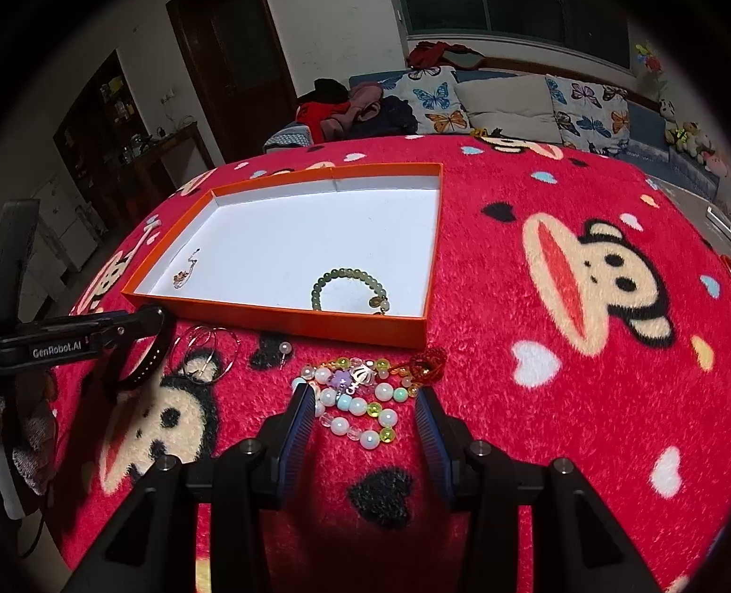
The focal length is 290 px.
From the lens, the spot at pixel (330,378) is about 6 inches away.
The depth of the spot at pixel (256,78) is 67 inches.
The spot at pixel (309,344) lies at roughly 7 inches from the camera.
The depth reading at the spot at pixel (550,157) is 12 inches.
